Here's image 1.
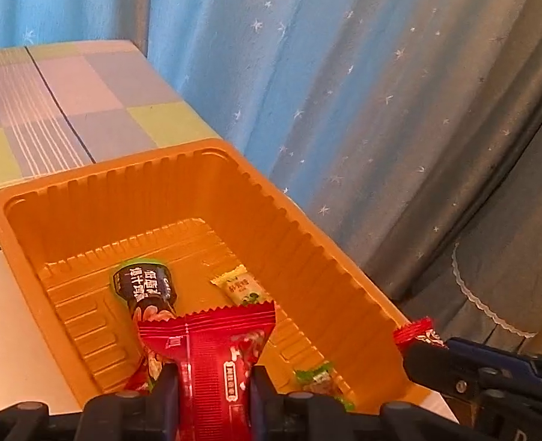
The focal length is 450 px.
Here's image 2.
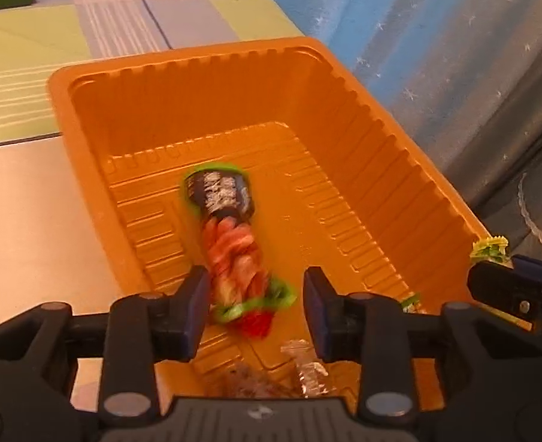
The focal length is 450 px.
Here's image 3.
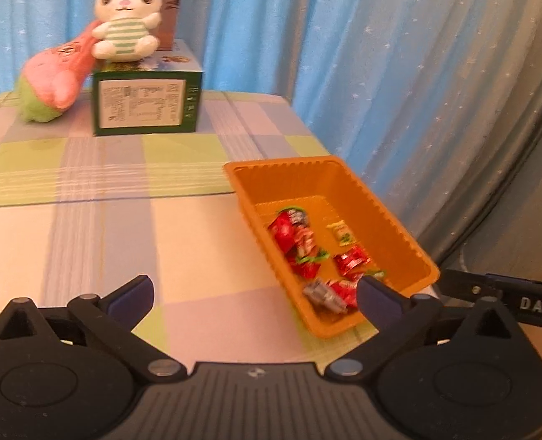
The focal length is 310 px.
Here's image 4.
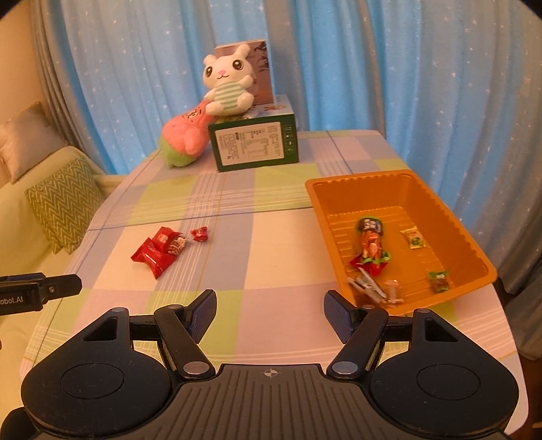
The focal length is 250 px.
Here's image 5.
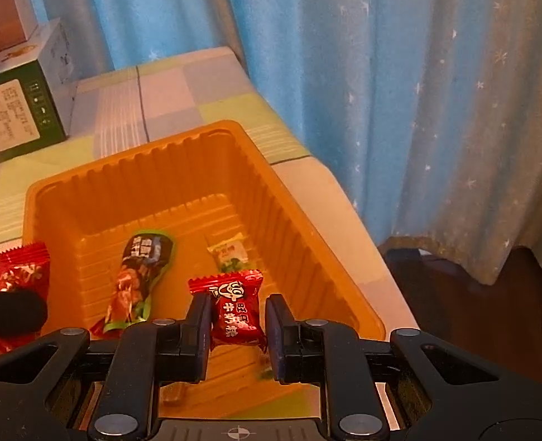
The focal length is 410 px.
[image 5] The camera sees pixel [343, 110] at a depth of eight hundred fifty-four millimetres.
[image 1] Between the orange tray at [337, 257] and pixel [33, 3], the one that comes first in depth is the orange tray at [337, 257].
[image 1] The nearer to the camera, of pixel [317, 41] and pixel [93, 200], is pixel [93, 200].
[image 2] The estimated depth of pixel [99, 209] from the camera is one hundred ninety-seven millimetres.
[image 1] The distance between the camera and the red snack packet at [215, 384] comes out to one hundred thirty-five millimetres.
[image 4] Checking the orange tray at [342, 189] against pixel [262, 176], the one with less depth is the orange tray at [342, 189].
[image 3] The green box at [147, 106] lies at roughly four hundred ninety-six millimetres from the camera.
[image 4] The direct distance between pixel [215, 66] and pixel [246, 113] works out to one hundred forty millimetres.
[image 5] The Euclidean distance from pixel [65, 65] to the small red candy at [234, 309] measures six hundred seventeen millimetres.
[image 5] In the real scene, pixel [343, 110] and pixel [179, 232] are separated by five hundred eighty-two millimetres, point to point.
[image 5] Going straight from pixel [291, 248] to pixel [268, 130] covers two hundred thirty-five millimetres.
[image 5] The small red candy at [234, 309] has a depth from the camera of one hundred thirty-eight millimetres.
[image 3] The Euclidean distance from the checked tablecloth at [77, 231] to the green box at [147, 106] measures two hundred sixty-six millimetres.
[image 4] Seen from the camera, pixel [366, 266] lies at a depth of three hundred thirty-three millimetres.
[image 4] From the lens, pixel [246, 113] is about five hundred fifty-nine millimetres away.
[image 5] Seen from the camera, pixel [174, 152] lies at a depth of three hundred eighty-three millimetres.
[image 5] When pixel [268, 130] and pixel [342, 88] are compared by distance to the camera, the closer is pixel [268, 130].
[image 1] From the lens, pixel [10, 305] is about two hundred seventy-four millimetres away.
